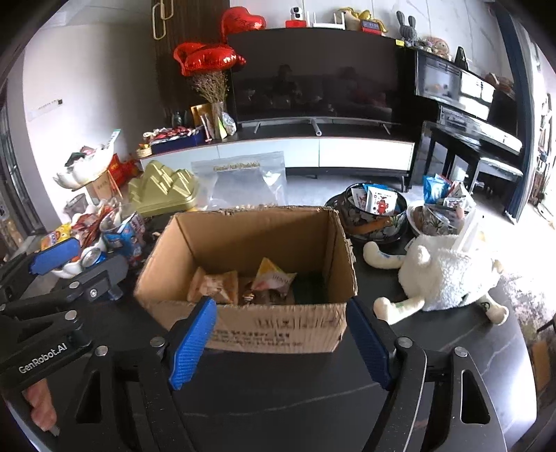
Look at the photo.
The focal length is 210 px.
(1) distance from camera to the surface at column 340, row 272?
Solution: Estimated at 248 millimeters.
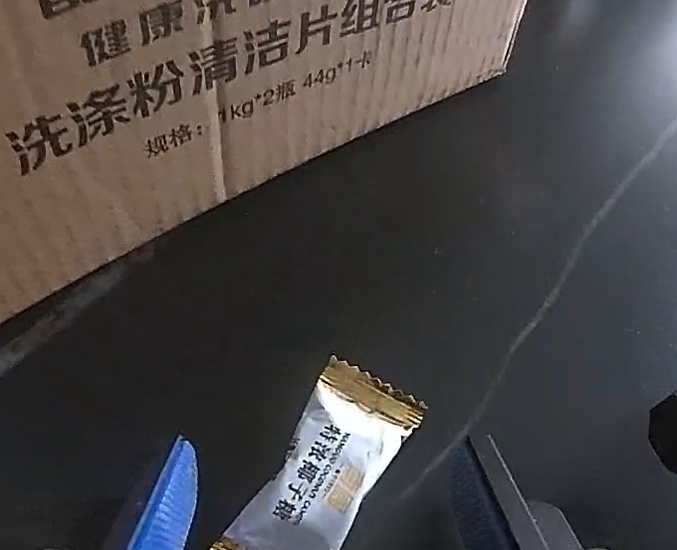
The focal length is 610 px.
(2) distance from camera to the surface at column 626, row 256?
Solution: Estimated at 180 millimeters.
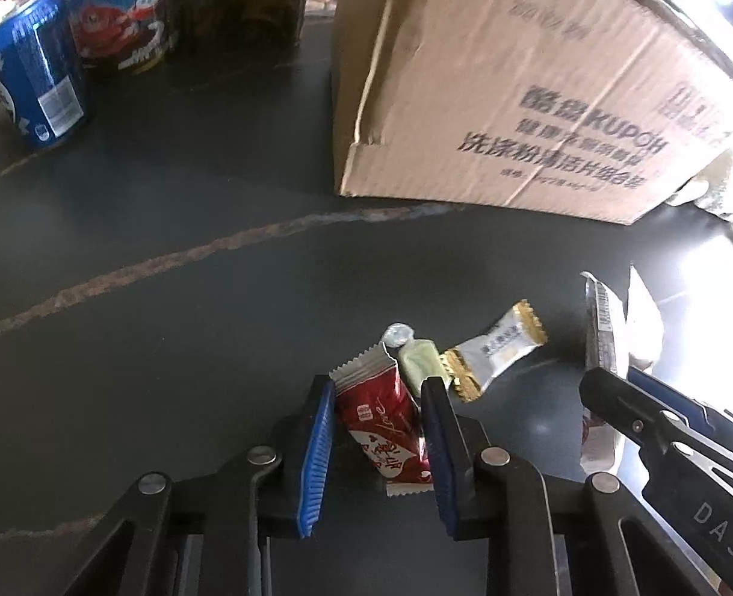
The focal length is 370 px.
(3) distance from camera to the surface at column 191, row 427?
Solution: Estimated at 140 millimeters.
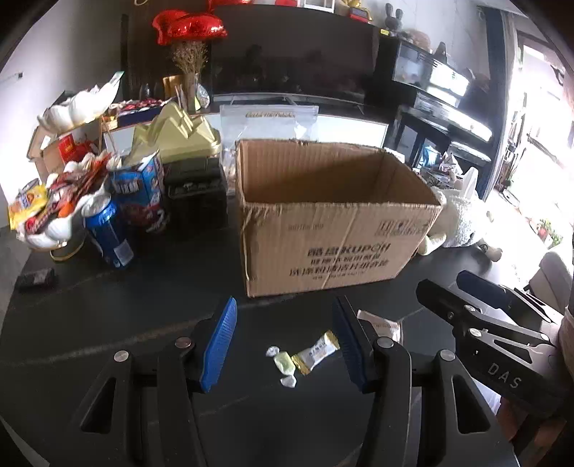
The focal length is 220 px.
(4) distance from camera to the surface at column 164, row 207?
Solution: Estimated at 337 millimeters.
